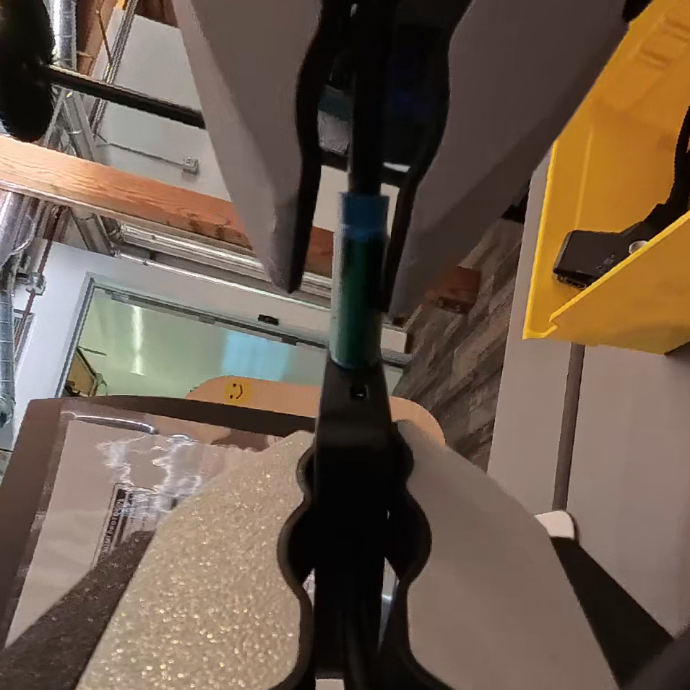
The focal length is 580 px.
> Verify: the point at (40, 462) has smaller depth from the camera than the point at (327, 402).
no
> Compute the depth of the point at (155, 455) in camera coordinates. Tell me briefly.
Approximately 48 cm.
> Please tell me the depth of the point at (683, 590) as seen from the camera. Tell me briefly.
Close to 32 cm.
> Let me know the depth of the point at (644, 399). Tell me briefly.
Maybe 42 cm.
